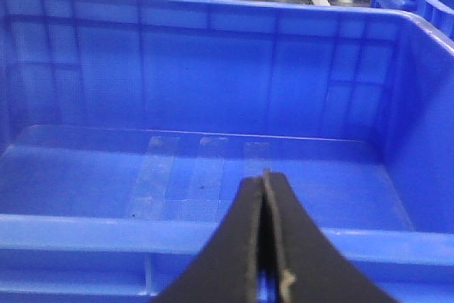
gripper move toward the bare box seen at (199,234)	2.4 centimeters left, then 3.2 centimeters down, then 2.8 centimeters forward
